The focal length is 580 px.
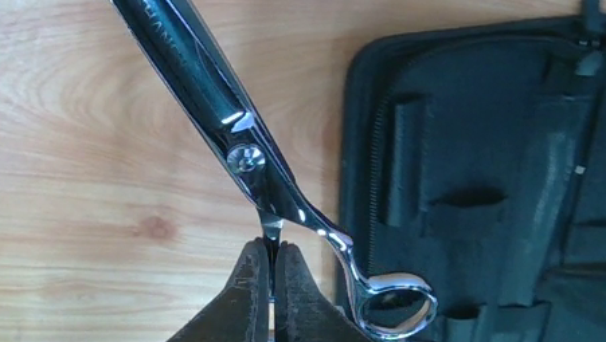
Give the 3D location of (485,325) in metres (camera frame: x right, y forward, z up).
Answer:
(0.095, 0.305, -0.081)

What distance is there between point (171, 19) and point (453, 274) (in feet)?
0.697

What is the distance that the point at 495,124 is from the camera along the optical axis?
25.1 cm

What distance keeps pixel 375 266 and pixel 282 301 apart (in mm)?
161

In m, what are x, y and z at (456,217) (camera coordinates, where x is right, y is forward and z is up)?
(0.068, 0.261, -0.021)

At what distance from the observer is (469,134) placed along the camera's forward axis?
0.816ft

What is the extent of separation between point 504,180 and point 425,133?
55mm

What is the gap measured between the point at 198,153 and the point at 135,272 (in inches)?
2.33

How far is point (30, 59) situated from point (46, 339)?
0.397 feet

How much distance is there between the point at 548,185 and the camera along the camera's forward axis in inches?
10.87

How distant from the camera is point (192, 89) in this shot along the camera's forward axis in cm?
11.4

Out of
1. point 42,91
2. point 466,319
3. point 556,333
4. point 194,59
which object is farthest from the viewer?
point 556,333

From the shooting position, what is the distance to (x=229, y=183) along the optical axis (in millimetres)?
234

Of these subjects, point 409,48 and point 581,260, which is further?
point 581,260

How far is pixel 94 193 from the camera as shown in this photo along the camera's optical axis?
0.219 m

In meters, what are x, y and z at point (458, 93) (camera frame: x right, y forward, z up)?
(0.062, 0.236, 0.031)

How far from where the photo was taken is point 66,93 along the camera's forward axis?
200 millimetres

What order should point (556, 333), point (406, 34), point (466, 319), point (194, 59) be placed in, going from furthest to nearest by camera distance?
point (556, 333)
point (466, 319)
point (406, 34)
point (194, 59)

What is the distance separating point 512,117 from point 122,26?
0.536 ft

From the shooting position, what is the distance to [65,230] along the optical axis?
0.728 ft

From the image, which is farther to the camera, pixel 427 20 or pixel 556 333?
pixel 556 333

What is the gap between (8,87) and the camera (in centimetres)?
19.3

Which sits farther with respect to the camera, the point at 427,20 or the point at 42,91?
the point at 427,20
